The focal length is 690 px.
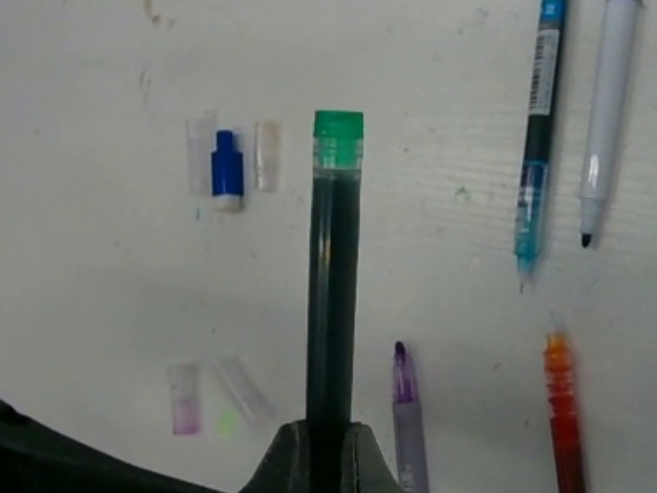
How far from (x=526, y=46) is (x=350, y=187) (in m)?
0.159

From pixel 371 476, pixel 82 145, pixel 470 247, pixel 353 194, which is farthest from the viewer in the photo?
pixel 82 145

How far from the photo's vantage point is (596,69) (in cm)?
24.5

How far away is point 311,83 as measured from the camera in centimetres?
32.8

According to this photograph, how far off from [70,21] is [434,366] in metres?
0.342

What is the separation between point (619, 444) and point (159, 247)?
0.870ft

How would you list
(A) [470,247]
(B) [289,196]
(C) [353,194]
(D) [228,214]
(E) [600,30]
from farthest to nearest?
1. (D) [228,214]
2. (B) [289,196]
3. (A) [470,247]
4. (E) [600,30]
5. (C) [353,194]

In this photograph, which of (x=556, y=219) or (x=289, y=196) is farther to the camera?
(x=289, y=196)

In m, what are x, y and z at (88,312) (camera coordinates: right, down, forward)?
(-0.154, 0.042, 0.440)

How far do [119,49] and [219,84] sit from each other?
0.096m

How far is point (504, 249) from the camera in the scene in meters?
0.263

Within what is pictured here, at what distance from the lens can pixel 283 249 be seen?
33.4 cm

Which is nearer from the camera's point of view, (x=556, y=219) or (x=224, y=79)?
(x=556, y=219)

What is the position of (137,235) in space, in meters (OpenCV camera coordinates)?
(-0.113, -0.006, 0.409)

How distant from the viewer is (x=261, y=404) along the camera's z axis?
0.340m

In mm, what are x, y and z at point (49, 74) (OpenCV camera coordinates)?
(-189, -116, 478)

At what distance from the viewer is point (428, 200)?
0.936 feet

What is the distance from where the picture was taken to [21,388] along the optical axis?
1.620 feet

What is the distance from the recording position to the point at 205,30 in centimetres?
37.8

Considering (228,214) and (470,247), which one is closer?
(470,247)

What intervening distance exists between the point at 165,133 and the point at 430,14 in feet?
0.570

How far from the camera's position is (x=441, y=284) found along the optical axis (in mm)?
279

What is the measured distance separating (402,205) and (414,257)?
0.023 metres
